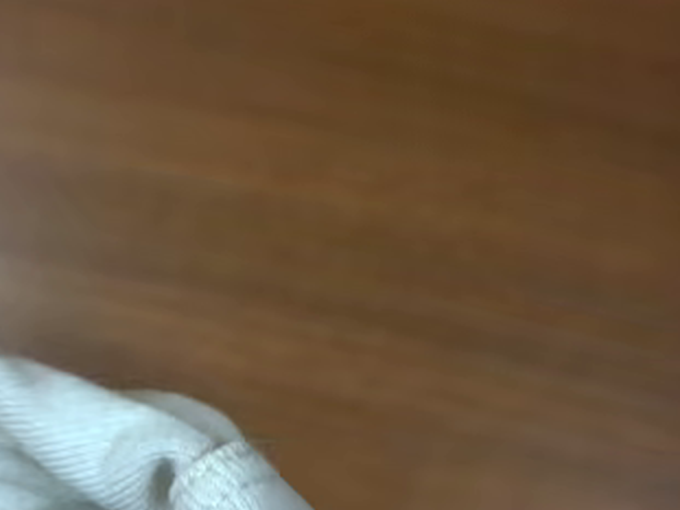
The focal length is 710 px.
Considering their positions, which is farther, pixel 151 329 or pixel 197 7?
pixel 197 7

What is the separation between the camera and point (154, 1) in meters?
0.357

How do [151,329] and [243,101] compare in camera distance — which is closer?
[151,329]

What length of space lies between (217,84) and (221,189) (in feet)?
0.185

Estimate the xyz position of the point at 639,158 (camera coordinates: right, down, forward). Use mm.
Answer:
(140, -46, 362)

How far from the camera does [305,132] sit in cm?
34.4

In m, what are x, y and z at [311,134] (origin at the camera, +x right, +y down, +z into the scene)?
(-0.015, -0.058, 0.344)

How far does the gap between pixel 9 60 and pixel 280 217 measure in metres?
0.158

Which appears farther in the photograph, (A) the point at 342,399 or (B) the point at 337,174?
(B) the point at 337,174

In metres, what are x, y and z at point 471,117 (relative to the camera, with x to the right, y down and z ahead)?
(0.062, -0.067, 0.358)

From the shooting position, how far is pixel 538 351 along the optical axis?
12.76 inches

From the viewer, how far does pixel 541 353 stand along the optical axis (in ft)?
1.062

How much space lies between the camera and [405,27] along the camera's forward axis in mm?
370

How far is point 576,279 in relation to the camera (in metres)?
0.337

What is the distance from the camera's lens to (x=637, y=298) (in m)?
0.338

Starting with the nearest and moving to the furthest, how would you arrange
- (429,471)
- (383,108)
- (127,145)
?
(429,471) < (127,145) < (383,108)

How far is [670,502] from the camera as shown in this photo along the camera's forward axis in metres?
0.311

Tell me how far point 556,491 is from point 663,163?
16.5cm

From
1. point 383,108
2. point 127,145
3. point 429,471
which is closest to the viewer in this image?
point 429,471

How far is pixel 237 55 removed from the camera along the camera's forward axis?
0.352m

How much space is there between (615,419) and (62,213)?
260 millimetres

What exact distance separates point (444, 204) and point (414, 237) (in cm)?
2.2

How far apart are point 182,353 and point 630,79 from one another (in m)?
0.258
